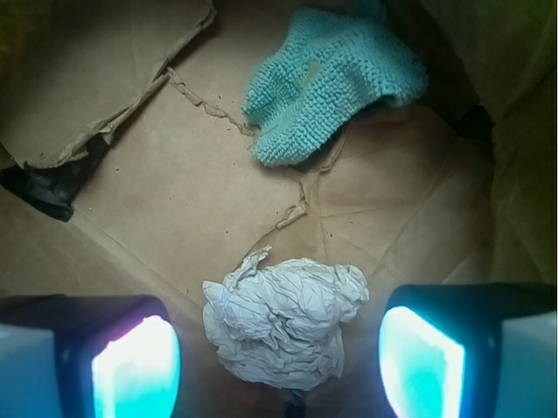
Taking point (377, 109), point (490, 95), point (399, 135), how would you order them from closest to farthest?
point (490, 95)
point (377, 109)
point (399, 135)

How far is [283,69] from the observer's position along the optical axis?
0.433 feet

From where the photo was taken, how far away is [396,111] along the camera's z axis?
0.395 feet

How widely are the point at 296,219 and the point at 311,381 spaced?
0.243 feet

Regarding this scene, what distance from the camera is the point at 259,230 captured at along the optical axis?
0.15m

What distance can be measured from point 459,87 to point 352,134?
0.06 meters

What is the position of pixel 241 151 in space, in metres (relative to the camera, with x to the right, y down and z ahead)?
(-0.013, -0.033, 0.155)

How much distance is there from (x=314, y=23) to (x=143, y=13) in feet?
0.33

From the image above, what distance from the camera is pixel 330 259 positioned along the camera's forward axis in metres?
0.15

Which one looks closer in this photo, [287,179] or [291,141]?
[291,141]

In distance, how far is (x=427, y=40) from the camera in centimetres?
12.5

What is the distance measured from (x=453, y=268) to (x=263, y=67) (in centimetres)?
13.0

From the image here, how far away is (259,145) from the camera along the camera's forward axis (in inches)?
5.50

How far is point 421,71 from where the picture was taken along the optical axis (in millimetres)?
107

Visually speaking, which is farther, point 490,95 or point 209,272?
point 209,272

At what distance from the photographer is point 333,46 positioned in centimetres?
11.6

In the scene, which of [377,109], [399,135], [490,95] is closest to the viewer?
[490,95]

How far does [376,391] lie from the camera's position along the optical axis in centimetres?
13.6

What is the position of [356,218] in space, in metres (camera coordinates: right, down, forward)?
(0.047, 0.002, 0.148)

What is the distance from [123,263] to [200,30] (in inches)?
5.32

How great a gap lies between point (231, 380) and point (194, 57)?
0.577 feet

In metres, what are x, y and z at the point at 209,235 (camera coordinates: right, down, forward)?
(-0.030, 0.012, 0.154)

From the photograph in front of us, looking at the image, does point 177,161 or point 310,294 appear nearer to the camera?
point 310,294
